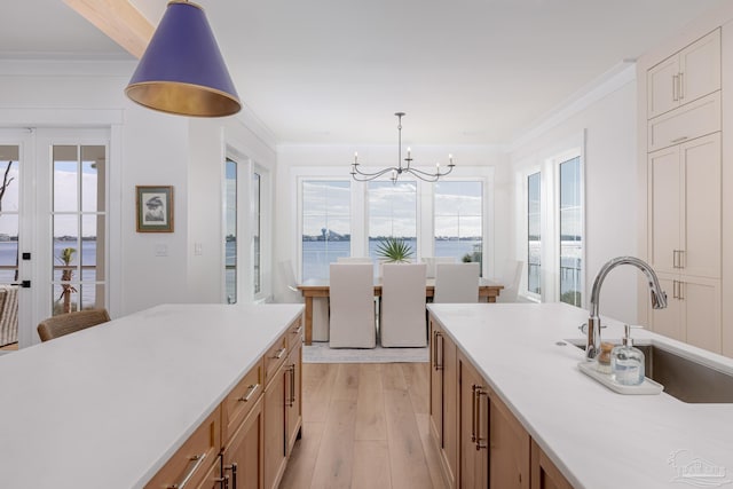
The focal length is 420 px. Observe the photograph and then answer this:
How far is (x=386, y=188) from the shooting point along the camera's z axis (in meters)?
6.61

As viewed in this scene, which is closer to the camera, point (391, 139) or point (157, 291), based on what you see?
point (157, 291)

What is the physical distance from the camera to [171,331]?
1.76 m

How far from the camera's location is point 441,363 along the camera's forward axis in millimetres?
2182

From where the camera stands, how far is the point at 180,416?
0.93 meters

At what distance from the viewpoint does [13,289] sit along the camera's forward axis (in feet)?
11.4

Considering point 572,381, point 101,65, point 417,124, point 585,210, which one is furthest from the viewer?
point 417,124

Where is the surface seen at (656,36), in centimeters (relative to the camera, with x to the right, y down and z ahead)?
(210, -151, 300)

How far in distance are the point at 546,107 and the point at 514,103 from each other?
0.43 m

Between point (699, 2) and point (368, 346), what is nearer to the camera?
point (699, 2)

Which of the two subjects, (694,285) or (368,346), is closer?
(694,285)

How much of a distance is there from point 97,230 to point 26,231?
558 millimetres

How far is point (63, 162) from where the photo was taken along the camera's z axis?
3.53 metres

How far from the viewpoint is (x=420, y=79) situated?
3.79 metres

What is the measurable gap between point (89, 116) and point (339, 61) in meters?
2.10

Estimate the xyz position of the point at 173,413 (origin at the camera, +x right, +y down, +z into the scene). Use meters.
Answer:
(-0.44, 0.38, 0.94)

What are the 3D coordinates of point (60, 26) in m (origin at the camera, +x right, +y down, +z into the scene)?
(-2.12, -1.51, 2.88)

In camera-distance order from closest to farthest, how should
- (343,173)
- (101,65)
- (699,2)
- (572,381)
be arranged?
(572,381)
(699,2)
(101,65)
(343,173)

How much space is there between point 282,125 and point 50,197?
270 centimetres

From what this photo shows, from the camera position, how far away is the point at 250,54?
10.8 feet

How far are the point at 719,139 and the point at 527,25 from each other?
1.39m

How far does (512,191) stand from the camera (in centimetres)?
651

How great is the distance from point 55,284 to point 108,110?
1524mm
